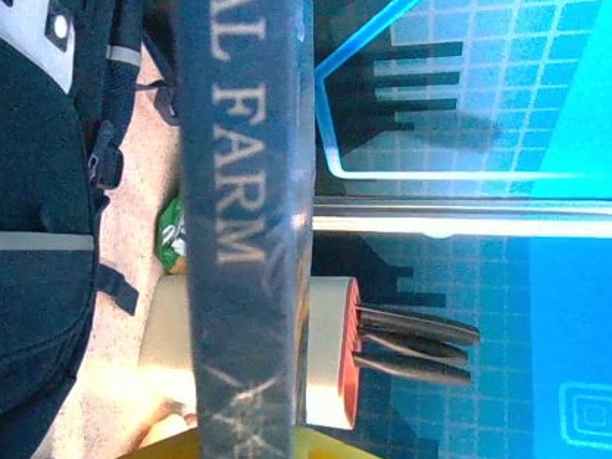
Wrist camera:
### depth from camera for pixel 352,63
60.2 cm

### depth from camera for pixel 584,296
78.4 cm

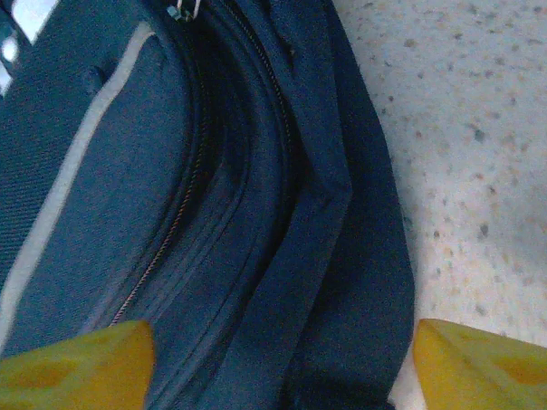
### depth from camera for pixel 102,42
14.8 cm

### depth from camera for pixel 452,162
12.0 cm

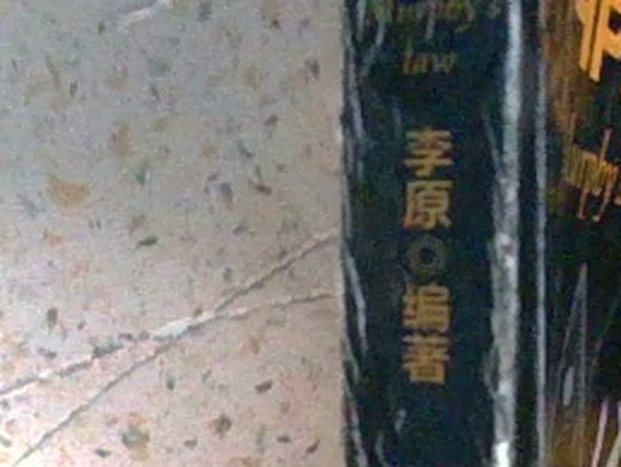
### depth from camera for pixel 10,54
12.5 cm

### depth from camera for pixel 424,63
6.6 cm

